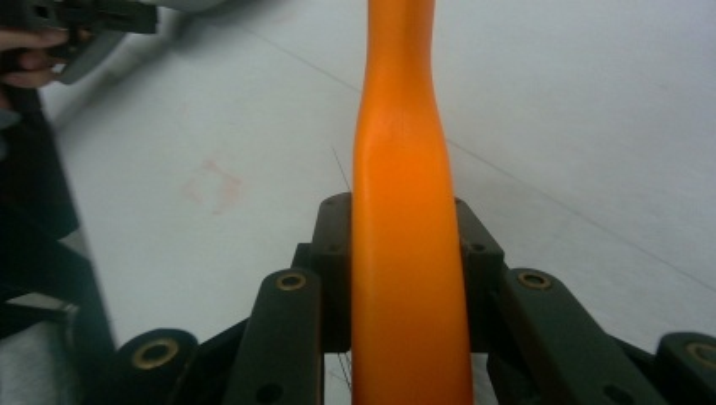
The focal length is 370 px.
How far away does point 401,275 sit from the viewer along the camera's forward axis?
75 mm

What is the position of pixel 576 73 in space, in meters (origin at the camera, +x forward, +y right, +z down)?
(0.152, 0.092, -0.054)

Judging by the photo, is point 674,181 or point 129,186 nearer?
point 674,181

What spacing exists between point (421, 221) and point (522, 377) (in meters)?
0.034

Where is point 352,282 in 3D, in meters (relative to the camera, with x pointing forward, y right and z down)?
(0.079, -0.001, 0.017)

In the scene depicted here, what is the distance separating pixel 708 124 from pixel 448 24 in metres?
0.120

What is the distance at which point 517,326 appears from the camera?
0.209 feet

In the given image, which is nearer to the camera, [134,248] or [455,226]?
[455,226]

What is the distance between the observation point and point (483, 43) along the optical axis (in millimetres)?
178

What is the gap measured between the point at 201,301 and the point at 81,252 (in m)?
0.136

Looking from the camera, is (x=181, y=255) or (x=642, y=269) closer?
(x=642, y=269)

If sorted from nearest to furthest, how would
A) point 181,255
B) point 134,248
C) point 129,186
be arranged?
1. point 181,255
2. point 134,248
3. point 129,186

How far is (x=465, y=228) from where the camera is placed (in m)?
0.088

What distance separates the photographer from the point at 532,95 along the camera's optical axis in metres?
0.157

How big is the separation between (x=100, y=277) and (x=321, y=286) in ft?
0.749

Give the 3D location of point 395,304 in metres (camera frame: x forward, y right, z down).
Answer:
(0.073, 0.008, 0.020)

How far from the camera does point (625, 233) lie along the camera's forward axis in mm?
122

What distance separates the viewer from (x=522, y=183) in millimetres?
144

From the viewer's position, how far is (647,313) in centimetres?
11.1

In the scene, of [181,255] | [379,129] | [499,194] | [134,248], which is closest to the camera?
[379,129]

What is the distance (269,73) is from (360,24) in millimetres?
69

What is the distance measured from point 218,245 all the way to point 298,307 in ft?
0.501

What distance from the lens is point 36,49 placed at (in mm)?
288
